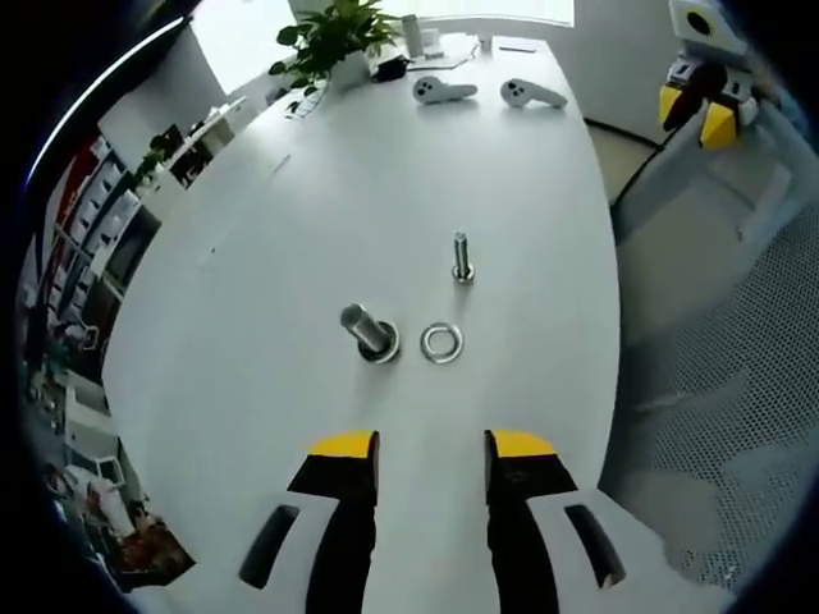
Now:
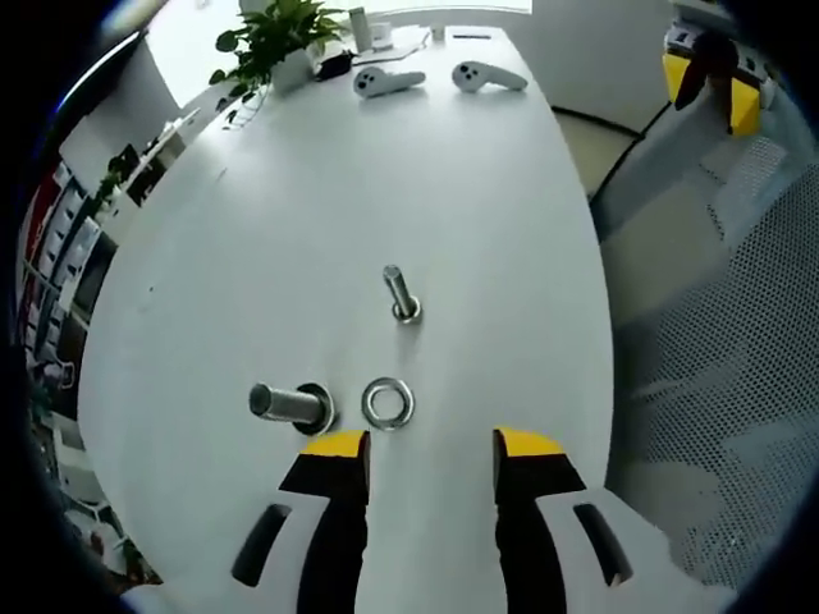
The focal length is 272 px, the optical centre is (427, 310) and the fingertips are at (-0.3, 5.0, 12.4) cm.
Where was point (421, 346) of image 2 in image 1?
[471, 304]
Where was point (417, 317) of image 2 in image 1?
[470, 280]
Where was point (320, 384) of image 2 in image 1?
[388, 322]
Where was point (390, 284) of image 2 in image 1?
[457, 246]
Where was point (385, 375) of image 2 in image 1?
[441, 320]
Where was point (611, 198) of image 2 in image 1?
[628, 206]
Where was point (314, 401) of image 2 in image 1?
[384, 333]
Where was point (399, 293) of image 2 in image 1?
[462, 255]
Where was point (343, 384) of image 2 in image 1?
[406, 325]
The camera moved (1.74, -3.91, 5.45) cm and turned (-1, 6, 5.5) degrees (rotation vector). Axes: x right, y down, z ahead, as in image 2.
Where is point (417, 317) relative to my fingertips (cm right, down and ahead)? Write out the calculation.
In image 1: (470, 280)
Lens distortion: small
Without the rotation = (470, 280) rotated by (1, -6, -5.5) degrees = (438, 273)
Parallax in y = 273 - 317 = -44 px
Pixels from centre = 273 - 310 = -37 px
Depth = (focal length × move down - pixels from centre × move ahead) / parallax = (272 × (-3.91) - (-37) × 5.45) / (-44) = (-1063.52 - (-201.65)) / (-44) = -861.87 / (-44) = 19.6 cm
Right of the camera = (x - centre x) × depth / focal length = (417 - 427) × 19.6 / 272 = -0.7 cm
Down from the camera = (y - centre y) × depth / focal length = (317 - 310) × 19.6 / 272 = 0.5 cm
From the fingertips = (right, down, depth) - fingertips = (-0.7, 0.5, 19.6) - (-0.3, 5.0, 12.4) = (-0.4, -4.5, 7.2) cm
Between the fingers? no
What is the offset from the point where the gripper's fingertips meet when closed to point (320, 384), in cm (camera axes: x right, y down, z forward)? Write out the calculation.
In image 1: (388, 322)
Lens distortion: too large to triangulate
Depth ≈ 17.0 cm
Right of the camera ≈ -7.3 cm
Down from the camera ≈ 5.0 cm
From the fingertips = (right, down, depth) - fingertips = (-7.3, 5.0, 17.0) - (-0.3, 5.0, 12.4) = (-7.0, 0.0, 4.6) cm
Between the fingers? no
